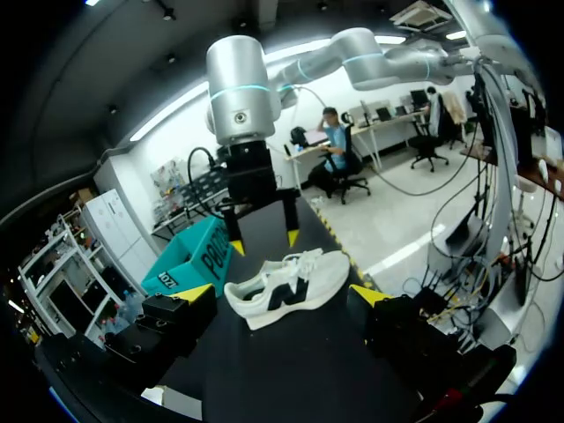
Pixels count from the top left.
Q: Tell which is farther away: the spot at 339,336 or the teal shoebox at 189,263. Return JSON.
A: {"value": "teal shoebox at 189,263"}
Q: Tell which is farther away: the spot at 264,228 or the spot at 379,119. Return JSON.
A: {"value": "spot at 379,119"}
Q: Tell which is farther away: the spot at 310,193 or the spot at 294,157. Return JSON.
A: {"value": "spot at 310,193"}
Q: what is distance between the teal shoebox at 189,263 and the spot at 379,119
Answer in m. Return JSON.
A: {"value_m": 3.69}
Q: Can you estimate how far the spot at 310,193 is from the spot at 306,140, in m? Return JSON.
A: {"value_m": 0.92}
Q: Check whether the distance from the camera to the spot at 125,179 exceeds 2 m. Return JSON.
A: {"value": true}
Q: What's the depth to the spot at 306,140, in m? Return JSON.
A: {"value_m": 2.93}
Q: Using depth, how far is the spot at 125,179 from the spot at 264,228, in m? Return JSON.
A: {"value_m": 3.64}
